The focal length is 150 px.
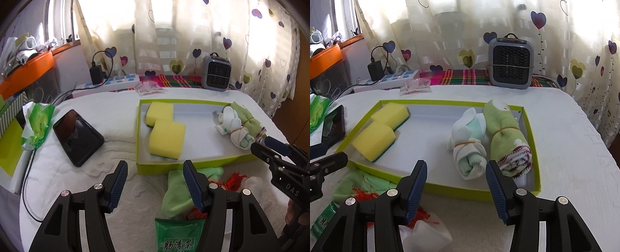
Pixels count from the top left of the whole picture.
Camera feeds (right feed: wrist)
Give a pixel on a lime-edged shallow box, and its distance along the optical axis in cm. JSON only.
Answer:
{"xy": [456, 190], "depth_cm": 13.4}

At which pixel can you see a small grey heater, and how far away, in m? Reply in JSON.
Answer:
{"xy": [511, 66], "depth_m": 0.336}

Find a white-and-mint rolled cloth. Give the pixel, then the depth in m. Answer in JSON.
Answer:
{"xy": [468, 146], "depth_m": 0.167}

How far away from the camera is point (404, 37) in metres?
0.419

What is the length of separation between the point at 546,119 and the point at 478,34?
12.97 inches

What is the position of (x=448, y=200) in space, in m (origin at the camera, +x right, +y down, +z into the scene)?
(-0.018, 0.085, 0.152)

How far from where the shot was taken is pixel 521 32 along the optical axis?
38.7 cm

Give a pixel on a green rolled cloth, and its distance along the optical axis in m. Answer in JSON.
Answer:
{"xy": [507, 138], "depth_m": 0.166}

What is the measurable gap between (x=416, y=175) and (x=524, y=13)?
519mm

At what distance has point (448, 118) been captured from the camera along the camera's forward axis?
260 mm

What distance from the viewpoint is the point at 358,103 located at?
13.04 inches

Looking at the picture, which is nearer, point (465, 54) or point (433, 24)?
point (433, 24)

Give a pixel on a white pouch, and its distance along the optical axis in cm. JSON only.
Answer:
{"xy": [425, 239], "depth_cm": 9.1}

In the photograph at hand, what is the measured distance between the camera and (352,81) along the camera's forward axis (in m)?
0.529

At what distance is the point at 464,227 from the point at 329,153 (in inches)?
11.09

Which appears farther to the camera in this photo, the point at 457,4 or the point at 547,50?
the point at 547,50

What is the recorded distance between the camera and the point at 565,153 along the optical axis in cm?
19.4

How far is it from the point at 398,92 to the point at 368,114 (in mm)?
151

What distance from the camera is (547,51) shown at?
41.3cm

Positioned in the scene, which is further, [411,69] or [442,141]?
[411,69]

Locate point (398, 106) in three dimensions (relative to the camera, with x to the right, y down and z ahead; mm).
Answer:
(-121, -36, 249)

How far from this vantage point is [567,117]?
261mm

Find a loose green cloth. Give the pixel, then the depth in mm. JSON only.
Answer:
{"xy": [365, 181], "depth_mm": 139}
